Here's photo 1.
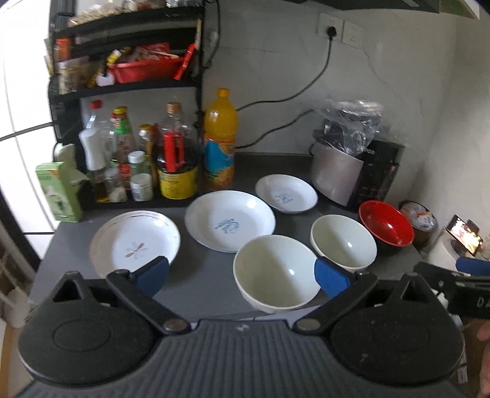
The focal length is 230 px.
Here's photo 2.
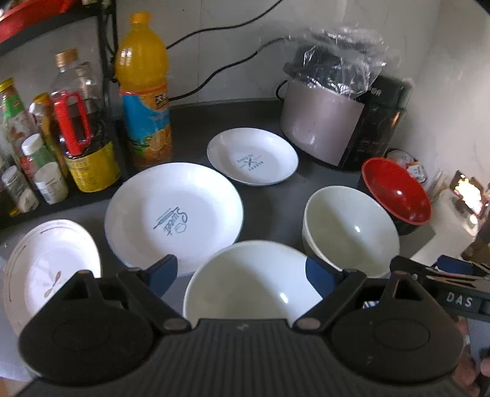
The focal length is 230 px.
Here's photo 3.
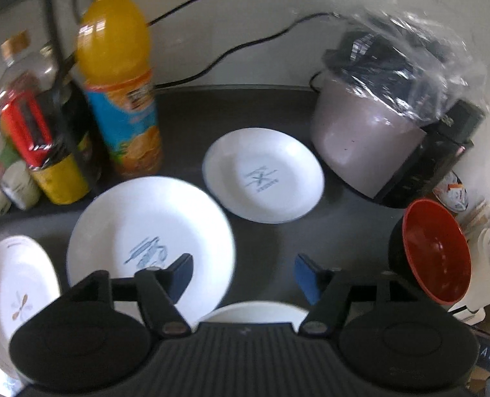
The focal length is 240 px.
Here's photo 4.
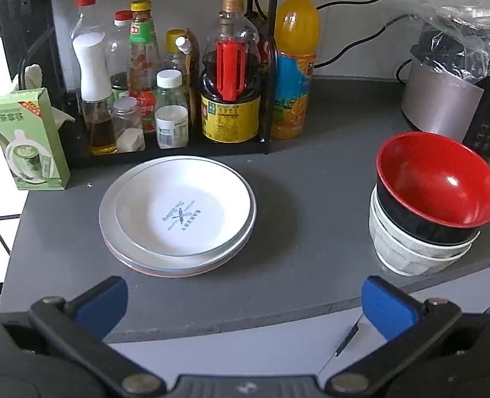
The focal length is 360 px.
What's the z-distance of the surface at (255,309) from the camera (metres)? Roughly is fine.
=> Estimated at 0.41 m.
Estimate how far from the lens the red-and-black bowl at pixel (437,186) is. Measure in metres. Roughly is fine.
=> I'd estimate 0.45 m.
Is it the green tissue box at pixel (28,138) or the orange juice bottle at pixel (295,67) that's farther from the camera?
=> The orange juice bottle is more distant.
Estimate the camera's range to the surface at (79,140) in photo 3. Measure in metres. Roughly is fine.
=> Roughly 0.24 m from the viewpoint.
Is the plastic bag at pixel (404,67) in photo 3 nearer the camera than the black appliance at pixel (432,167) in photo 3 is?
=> yes
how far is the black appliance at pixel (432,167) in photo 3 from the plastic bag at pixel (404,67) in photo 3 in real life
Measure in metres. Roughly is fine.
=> Somewhere around 0.15 m.
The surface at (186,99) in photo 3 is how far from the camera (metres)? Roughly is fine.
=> I'd say 0.42 m.
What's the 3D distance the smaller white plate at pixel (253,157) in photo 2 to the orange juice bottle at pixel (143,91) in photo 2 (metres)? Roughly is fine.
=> The distance is about 0.25 m.
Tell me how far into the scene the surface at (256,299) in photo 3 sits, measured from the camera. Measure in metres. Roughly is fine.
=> Maybe 0.27 m.
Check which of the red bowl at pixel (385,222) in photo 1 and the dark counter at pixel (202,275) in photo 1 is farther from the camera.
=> The red bowl is the farther one.
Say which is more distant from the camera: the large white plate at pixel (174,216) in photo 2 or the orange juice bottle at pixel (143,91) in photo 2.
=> That would be the large white plate.
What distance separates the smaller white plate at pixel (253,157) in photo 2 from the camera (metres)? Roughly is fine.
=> 0.46 m.
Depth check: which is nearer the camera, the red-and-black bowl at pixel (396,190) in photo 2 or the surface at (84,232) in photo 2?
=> Closer: the surface at (84,232) in photo 2
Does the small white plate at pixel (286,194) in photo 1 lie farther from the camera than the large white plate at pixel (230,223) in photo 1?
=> yes
